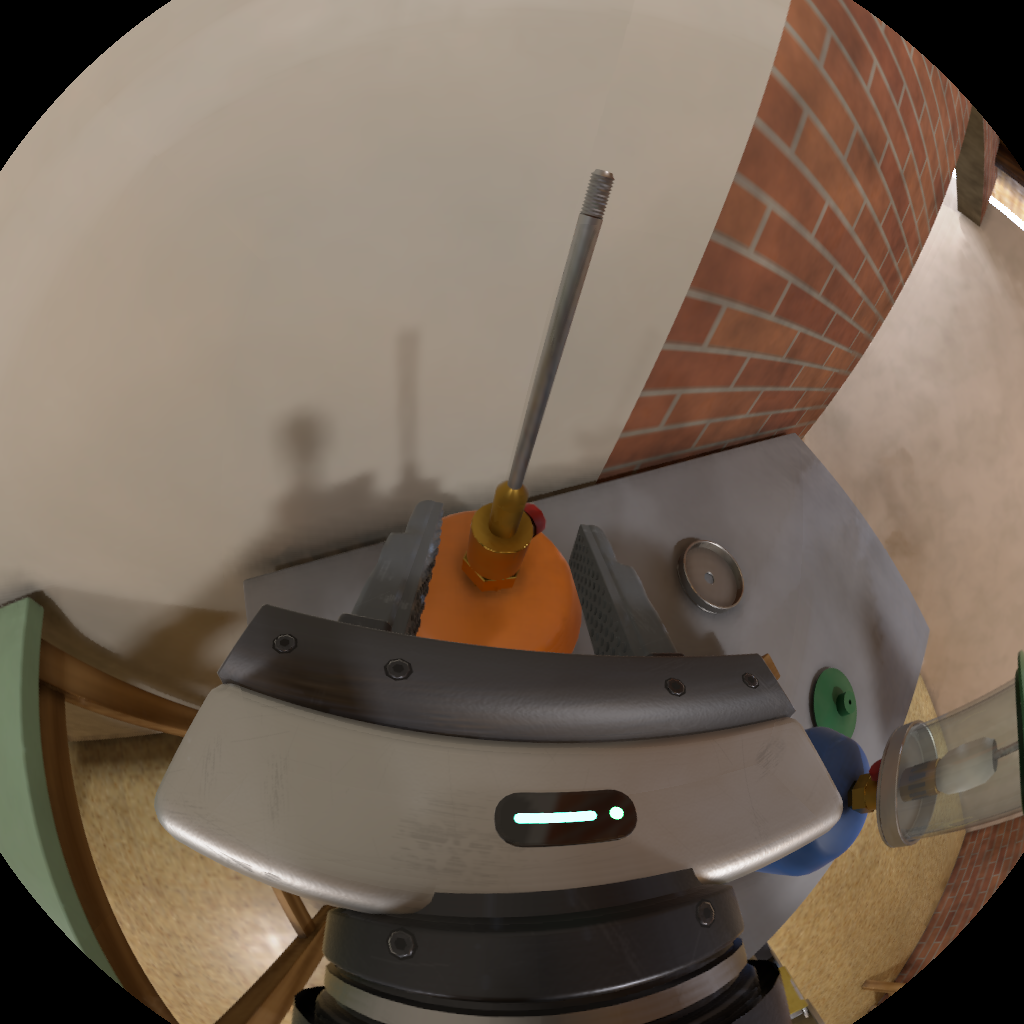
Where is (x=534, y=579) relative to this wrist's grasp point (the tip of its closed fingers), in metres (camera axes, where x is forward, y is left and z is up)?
(0.062, -0.015, -0.030)

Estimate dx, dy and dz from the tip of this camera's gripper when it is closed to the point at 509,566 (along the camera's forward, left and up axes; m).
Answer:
(0.025, 0.000, -0.017)

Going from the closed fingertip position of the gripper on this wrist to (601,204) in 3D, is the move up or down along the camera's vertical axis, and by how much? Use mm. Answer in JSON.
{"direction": "up", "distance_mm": 83}

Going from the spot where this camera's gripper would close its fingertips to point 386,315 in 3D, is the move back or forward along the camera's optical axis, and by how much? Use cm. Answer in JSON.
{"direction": "forward", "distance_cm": 5.1}

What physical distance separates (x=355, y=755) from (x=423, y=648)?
0.024 m

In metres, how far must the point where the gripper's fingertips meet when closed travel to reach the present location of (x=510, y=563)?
0.027

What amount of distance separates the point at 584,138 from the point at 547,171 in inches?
1.42

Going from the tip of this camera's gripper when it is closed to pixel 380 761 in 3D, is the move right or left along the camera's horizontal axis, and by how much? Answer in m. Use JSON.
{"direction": "left", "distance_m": 0.016}

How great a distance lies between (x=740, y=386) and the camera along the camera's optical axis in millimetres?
469

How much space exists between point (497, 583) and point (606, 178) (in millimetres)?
176

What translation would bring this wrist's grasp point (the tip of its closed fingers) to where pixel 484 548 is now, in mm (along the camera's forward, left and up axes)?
(14, 11, -7)

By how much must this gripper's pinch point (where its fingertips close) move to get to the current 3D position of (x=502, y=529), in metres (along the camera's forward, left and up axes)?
(0.012, 0.003, 0.001)

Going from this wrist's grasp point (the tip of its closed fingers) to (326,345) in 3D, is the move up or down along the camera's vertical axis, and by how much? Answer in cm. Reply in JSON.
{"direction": "up", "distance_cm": 11.5}

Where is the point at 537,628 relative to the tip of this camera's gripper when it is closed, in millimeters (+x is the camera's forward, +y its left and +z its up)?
(49, -16, -56)

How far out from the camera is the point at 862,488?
1.526 m

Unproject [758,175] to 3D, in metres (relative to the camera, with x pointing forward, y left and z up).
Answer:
(0.181, -0.224, 0.306)

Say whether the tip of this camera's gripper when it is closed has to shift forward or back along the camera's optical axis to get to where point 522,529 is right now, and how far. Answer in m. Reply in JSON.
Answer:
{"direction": "forward", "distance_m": 0.022}

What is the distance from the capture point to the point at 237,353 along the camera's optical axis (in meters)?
0.169

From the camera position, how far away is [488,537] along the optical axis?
0.169 m

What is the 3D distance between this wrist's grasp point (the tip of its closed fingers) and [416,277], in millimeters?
168
